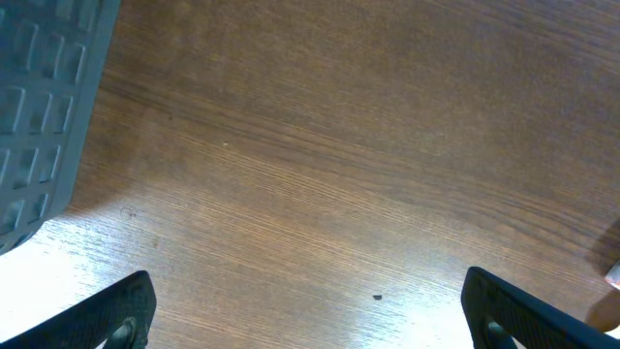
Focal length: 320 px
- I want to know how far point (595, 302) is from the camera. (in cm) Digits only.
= 30.0
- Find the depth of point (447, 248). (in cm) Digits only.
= 29.1
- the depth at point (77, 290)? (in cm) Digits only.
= 28.6
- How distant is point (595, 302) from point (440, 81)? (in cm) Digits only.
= 26.1
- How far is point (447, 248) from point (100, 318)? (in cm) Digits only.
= 28.3
